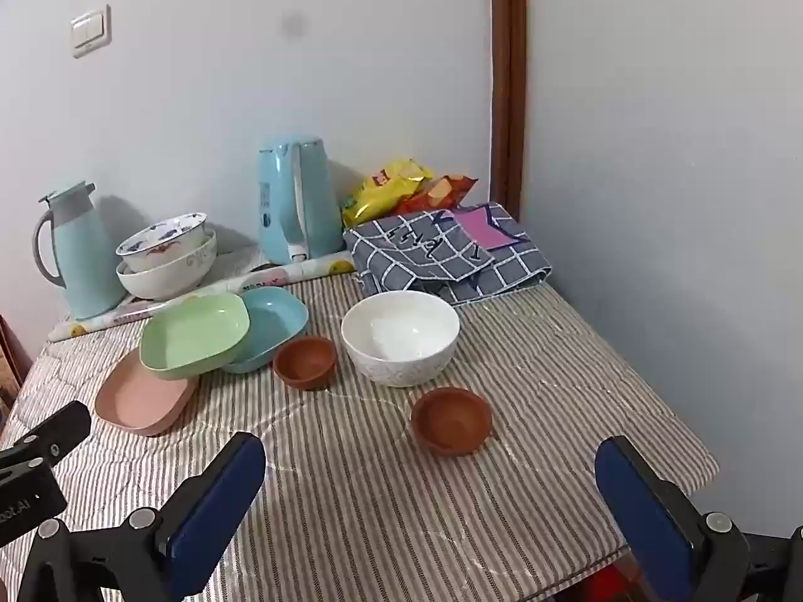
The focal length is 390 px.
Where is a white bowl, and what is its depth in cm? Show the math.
Location: (399, 337)
Edges: (342, 338), (456, 338)
Size in pixels = 456 − 342 = 114 px
Real size ≈ 11.8 cm
Depth = focal length × real size ÷ size in pixels = 390 × 11.8 ÷ 114 = 40.4 cm
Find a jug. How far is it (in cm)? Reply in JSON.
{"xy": [302, 224], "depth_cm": 56.3}
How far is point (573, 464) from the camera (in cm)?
32.8
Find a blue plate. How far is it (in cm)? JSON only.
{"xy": [277, 315], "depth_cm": 50.0}
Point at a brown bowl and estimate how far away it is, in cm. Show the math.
Location: (452, 420)
Edges: (411, 421), (492, 421)
Size in pixels = 492 − 411 = 81 px
Real size ≈ 7.3 cm
Depth = focal length × real size ÷ size in pixels = 390 × 7.3 ÷ 81 = 35.1 cm
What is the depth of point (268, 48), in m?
0.515
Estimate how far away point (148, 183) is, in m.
0.558
